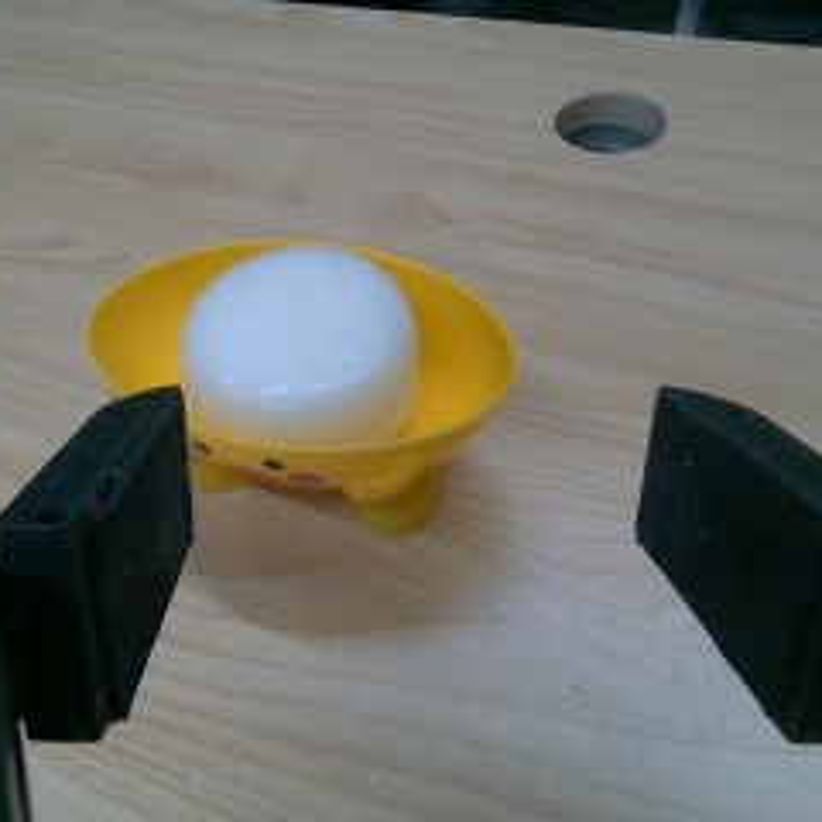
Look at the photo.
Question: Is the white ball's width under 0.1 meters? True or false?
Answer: True.

